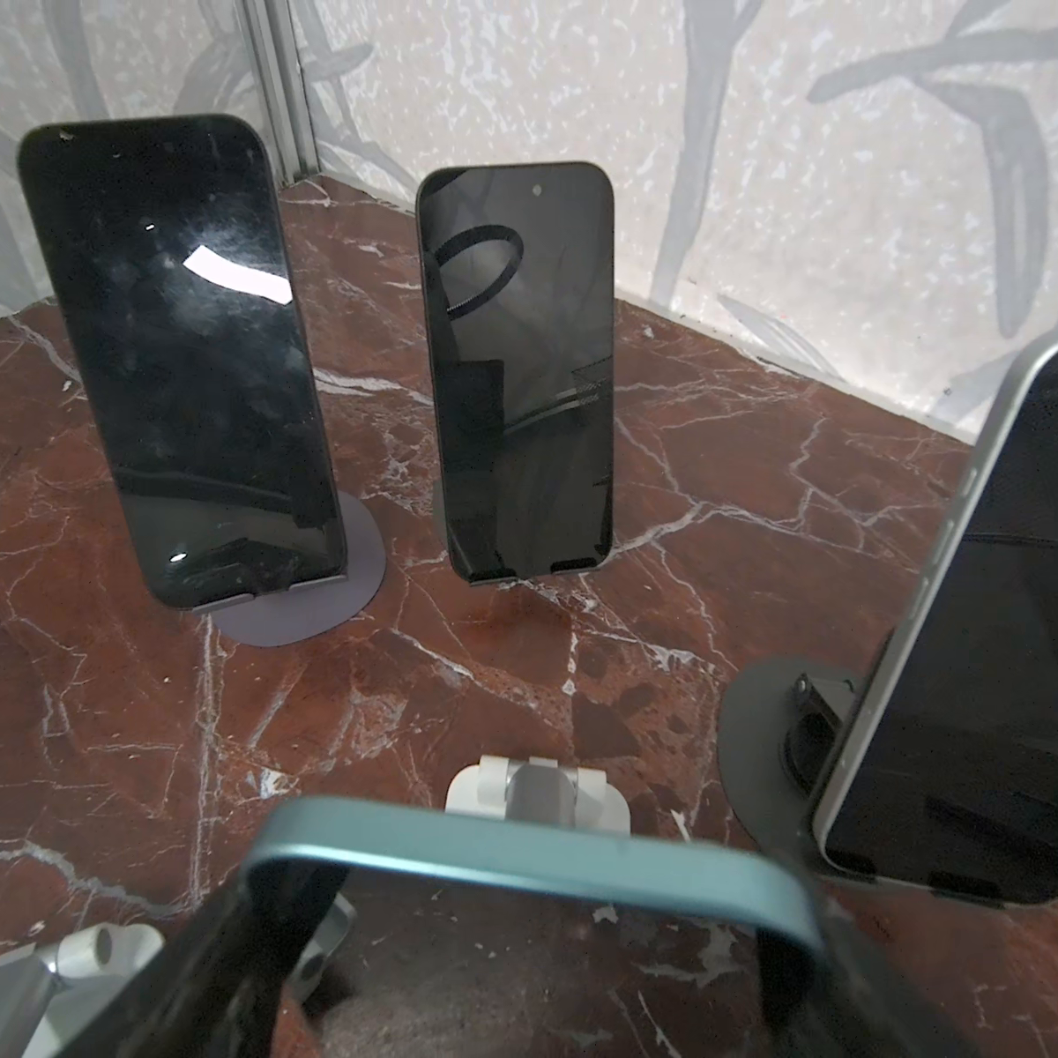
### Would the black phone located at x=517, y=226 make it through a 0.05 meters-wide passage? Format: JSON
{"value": false}

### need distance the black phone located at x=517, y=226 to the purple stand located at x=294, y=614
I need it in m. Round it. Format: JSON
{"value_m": 0.18}

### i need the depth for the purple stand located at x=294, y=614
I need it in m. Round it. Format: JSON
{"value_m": 0.27}

